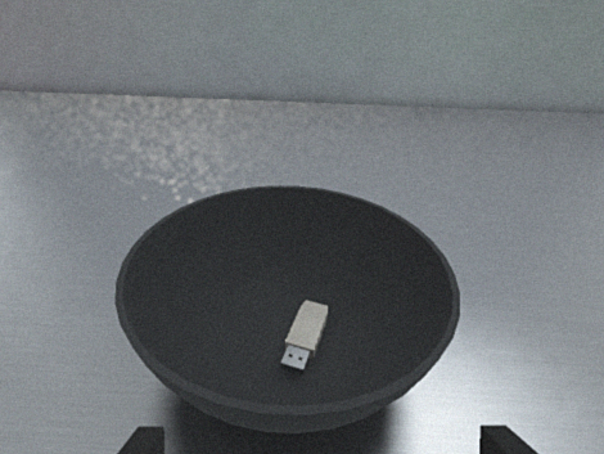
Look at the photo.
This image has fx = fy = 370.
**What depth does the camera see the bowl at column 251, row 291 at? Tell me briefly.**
Roughly 23.1 cm.

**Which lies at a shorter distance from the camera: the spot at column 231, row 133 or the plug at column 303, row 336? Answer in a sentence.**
The plug at column 303, row 336 sits closer.

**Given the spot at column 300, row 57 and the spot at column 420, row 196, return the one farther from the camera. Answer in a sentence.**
That's the spot at column 300, row 57.

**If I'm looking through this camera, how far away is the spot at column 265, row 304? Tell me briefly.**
Estimated at 22.5 cm.

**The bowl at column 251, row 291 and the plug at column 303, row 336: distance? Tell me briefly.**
Somewhere around 5.1 cm.

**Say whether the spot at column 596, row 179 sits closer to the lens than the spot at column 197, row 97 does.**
Yes.

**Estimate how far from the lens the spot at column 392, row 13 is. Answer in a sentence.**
Its depth is about 56.6 cm.

